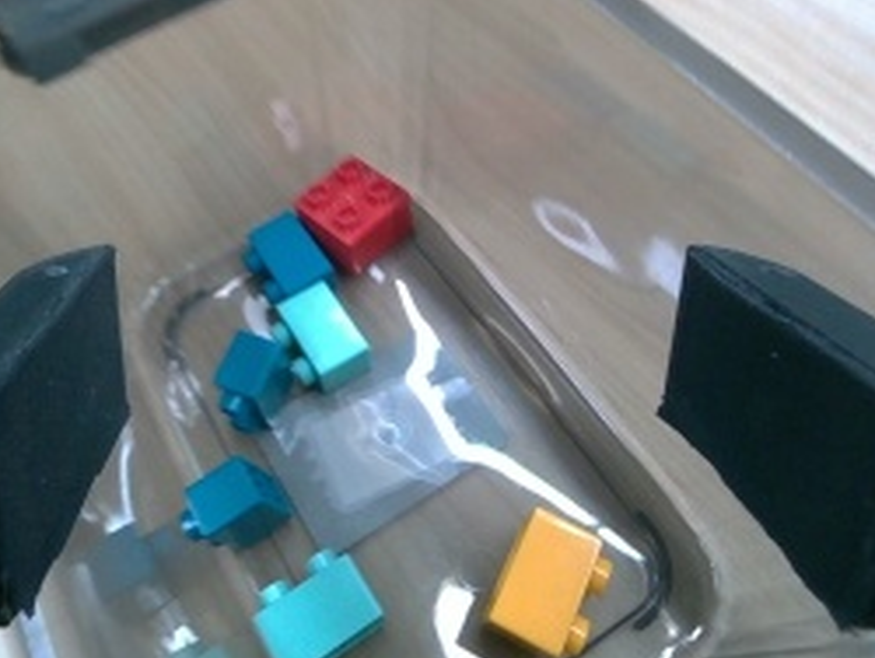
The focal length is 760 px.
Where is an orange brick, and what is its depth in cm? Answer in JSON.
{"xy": [544, 575], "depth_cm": 19.6}
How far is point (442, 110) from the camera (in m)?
0.258
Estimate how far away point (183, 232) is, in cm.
28.5
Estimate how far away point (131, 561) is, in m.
0.239
